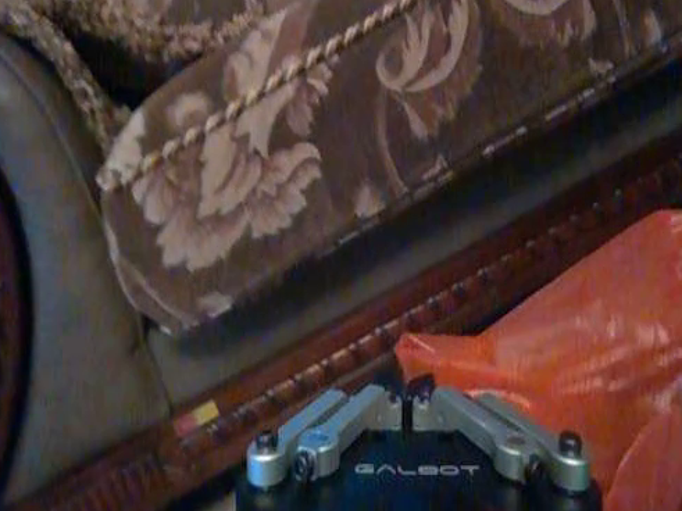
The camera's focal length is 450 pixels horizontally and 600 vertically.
The spot at pixel 170,421 is how far from the camera? Measure in meters.
Answer: 0.621 m.
For this image, determine the depth of the spot at pixel 389,114. Measure in meters.
Answer: 0.509 m.
What's the distance to the spot at pixel 595,149 from the camera position? Measure in meters.
Answer: 0.649 m.
